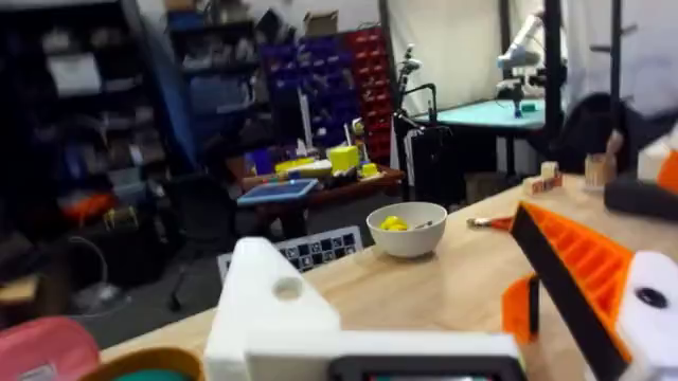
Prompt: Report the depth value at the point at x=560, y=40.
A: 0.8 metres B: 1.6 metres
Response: B

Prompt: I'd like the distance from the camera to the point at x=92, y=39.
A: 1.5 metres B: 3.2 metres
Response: B

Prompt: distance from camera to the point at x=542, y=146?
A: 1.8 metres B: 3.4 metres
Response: A

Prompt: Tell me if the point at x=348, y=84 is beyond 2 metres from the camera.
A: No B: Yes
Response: B

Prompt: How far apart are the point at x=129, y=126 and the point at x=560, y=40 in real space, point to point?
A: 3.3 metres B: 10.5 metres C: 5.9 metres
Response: A

